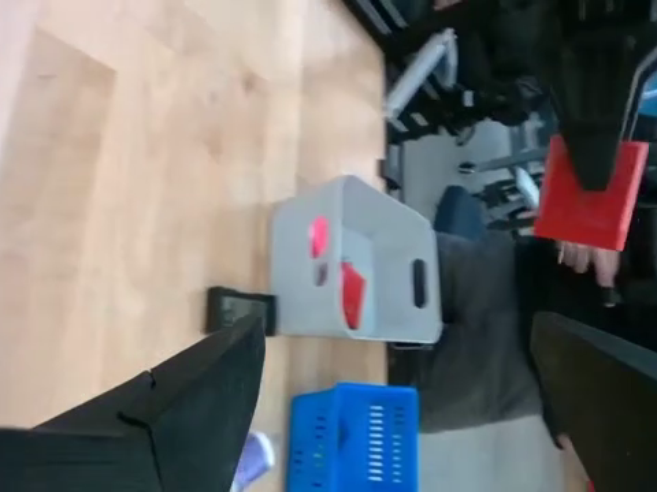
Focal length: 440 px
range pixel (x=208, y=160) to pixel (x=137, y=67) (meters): 0.079
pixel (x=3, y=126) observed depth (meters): 0.243
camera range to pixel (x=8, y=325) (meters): 0.231
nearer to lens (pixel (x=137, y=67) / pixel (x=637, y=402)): pixel (x=637, y=402)
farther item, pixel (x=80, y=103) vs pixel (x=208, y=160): pixel (x=208, y=160)
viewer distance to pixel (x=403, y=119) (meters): 0.814
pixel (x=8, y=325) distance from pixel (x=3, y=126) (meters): 0.105
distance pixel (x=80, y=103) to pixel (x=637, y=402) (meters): 0.311
